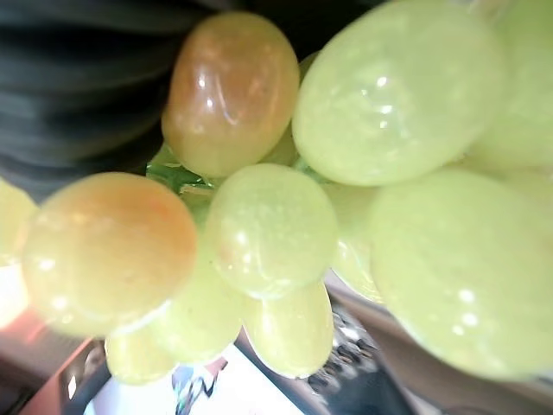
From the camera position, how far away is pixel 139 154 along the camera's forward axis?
2.42 inches

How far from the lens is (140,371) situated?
0.080 metres

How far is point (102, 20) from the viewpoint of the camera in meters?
0.041

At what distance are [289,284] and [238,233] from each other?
17 millimetres

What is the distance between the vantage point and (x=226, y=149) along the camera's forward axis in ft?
0.203

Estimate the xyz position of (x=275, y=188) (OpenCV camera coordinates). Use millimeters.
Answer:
(2, -7, 62)

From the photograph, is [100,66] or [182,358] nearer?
[100,66]

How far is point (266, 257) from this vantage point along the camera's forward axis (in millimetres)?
61

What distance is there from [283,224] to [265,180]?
11 millimetres

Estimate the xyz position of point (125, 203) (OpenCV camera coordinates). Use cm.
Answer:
(-2.8, -0.4, 5.6)

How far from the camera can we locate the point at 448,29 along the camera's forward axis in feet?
0.147

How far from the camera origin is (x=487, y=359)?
0.163 feet

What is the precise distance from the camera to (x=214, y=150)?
0.062m

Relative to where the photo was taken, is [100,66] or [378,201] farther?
[378,201]

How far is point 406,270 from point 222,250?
0.137 ft

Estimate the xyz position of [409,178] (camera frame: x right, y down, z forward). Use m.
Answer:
(0.032, -0.009, 0.060)

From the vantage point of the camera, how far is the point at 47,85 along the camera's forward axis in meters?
0.045

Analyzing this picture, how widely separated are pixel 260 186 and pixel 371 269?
0.036m

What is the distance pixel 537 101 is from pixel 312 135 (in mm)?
42

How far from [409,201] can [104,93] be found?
6.6 centimetres
